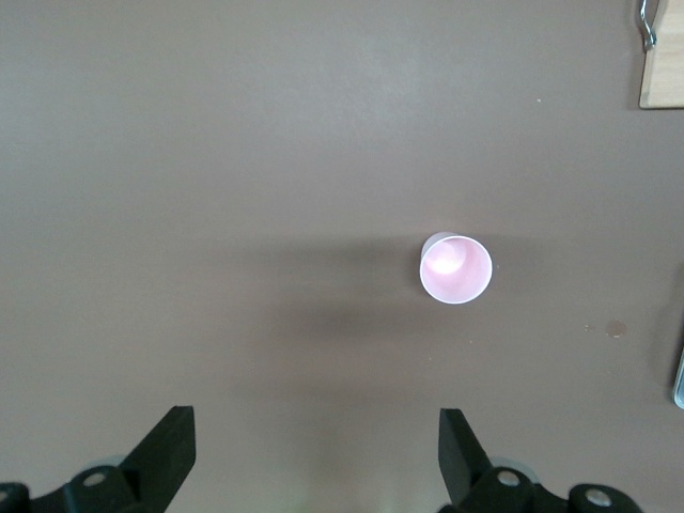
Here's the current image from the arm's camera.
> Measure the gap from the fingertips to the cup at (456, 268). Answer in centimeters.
39.4
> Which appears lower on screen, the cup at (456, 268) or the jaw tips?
the jaw tips
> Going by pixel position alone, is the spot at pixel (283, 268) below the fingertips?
no
